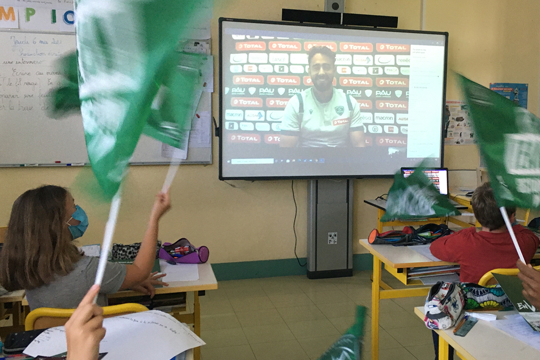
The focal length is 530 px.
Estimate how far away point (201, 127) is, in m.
4.418
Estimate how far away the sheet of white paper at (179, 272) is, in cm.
246.1
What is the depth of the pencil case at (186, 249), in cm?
263.1
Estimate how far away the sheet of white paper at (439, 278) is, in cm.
270.9
